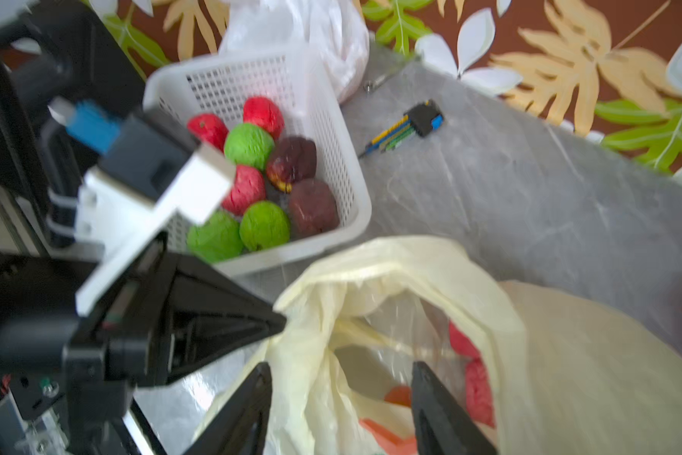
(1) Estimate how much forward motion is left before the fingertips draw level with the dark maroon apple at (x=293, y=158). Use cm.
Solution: 29.6 cm
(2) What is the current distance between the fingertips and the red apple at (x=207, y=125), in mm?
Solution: 404 mm
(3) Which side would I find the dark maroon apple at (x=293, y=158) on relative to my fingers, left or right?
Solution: left
